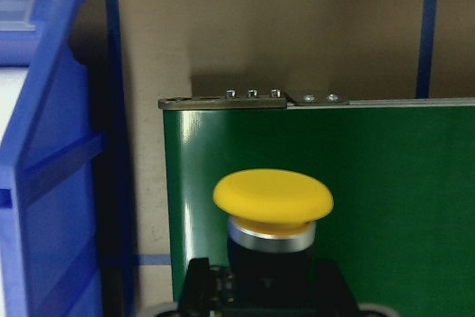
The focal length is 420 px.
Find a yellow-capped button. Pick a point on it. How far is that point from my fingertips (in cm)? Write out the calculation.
Where the fingertips would meet: at (267, 283), depth ~ 16.0 cm
Yellow-capped button: at (275, 196), depth ~ 13.8 cm
Forward = object depth - fingertip depth = 13.8 - 16.0 = -2.2 cm
Right of the fingertips ~ 0.1 cm
Down from the fingertips ~ -3.6 cm
Total distance = sqrt(forward**2 + right**2 + down**2) = sqrt((-2.2)**2 + 0.1**2 + (-3.6)**2) = 4.2 cm
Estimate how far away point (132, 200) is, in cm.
34.9
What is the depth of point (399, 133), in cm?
26.4
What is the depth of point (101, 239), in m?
0.355
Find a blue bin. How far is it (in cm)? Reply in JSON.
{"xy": [8, 28], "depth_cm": 25.8}
